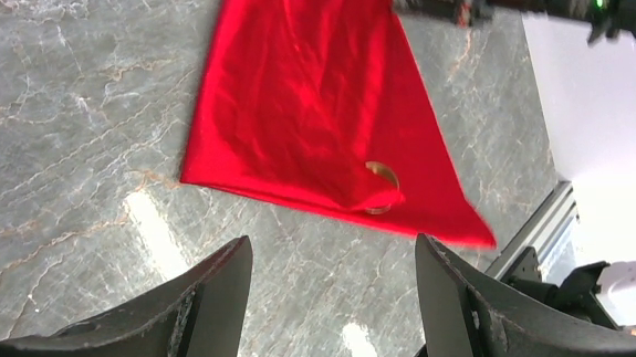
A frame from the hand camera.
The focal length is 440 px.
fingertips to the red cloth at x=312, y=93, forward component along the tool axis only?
~23.9 centimeters
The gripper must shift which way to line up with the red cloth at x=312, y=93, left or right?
Left
